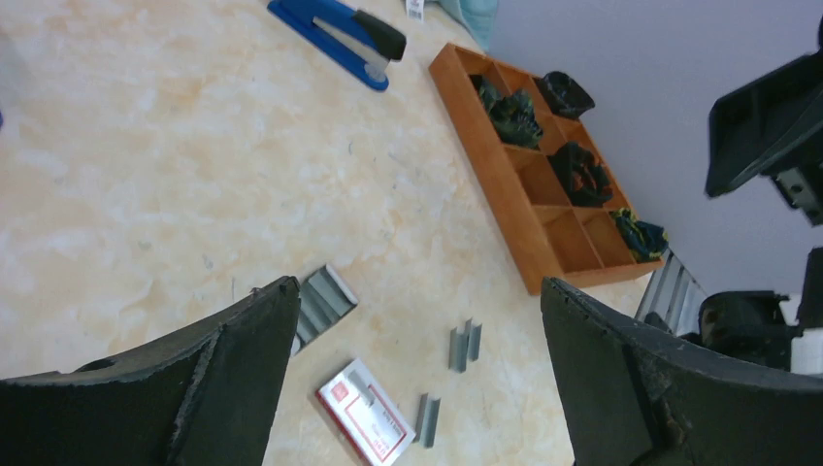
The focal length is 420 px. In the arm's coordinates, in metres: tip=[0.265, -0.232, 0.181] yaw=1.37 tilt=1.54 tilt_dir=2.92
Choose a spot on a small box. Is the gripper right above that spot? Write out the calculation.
Small box: at (352, 397)
Going straight down, the gripper lands at: (281, 404)
Gap right in the image ≈ 0.043 m
Gap up in the image ≈ 0.009 m
Image right, in the arm's axes = (cos(yaw), sin(yaw)) = (cos(1.37), sin(1.37)) = (0.199, 0.980)
Image up, in the arm's axes = (-sin(yaw), cos(yaw)) = (-0.980, 0.199)
Move = gap right × image right + gap up × image up = 0.043 × (0.199, 0.980) + 0.009 × (-0.980, 0.199) = (0.000, 0.044) m
Target = tip + move = (0.265, -0.232) + (0.000, 0.044) = (0.265, -0.188) m
Distance to move = √(0.000² + 0.044²) = 0.044 m
Lined up (within 0.02 m)? 0.044 ≥ 0.02, so no
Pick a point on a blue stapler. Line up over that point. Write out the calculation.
Blue stapler: at (346, 33)
Going straight down, the gripper lands at: (281, 404)
Gap right in the image ≈ -0.018 m (as if seen from straight overhead; perspective puts the point's pixel right of the landing spot)
Gap up in the image ≈ 0.374 m
Image right, in the arm's axes = (cos(yaw), sin(yaw)) = (cos(1.37), sin(1.37)) = (0.199, 0.980)
Image up, in the arm's axes = (-sin(yaw), cos(yaw)) = (-0.980, 0.199)
Move = gap right × image right + gap up × image up = -0.018 × (0.199, 0.980) + 0.374 × (-0.980, 0.199) = (-0.370, 0.057) m
Target = tip + move = (0.265, -0.232) + (-0.370, 0.057) = (-0.105, -0.175) m
Distance to move = √((-0.370)² + 0.057²) = 0.374 m
Lined up already (within 0.02 m)? 0.374 ≥ 0.02, so no
